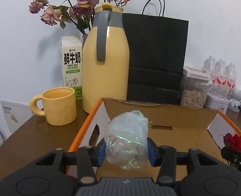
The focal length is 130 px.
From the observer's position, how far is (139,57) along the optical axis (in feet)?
1.50

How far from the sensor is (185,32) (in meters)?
0.38

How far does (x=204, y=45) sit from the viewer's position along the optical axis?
0.49m

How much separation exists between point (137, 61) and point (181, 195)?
1.500ft

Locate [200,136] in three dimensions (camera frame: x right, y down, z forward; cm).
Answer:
(21.7, 10.1, 30.7)

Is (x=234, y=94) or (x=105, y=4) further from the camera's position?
(x=234, y=94)

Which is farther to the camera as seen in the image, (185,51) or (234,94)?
(234,94)

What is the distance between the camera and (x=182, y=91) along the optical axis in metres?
0.47

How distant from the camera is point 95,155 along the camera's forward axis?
3.94 inches

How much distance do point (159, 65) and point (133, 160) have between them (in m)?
0.39

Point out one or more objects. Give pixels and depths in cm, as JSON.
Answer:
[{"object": "crumpled plastic bag", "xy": [125, 140], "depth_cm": 12.6}, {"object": "yellow jug", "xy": [106, 59], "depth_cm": 32.3}, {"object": "yellow mug", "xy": [59, 106], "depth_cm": 30.8}, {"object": "milk carton", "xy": [72, 66], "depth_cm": 43.8}, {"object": "open cardboard box", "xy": [163, 113], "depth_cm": 32.7}]

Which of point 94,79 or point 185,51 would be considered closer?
point 94,79

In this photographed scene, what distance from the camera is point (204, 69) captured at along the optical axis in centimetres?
50.6

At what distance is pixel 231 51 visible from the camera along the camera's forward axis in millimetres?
462

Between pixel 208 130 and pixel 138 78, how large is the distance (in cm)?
29.6

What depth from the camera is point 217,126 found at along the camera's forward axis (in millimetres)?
290

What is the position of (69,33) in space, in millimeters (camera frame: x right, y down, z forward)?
(-248, -311, 560)

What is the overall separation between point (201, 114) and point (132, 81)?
0.868 feet
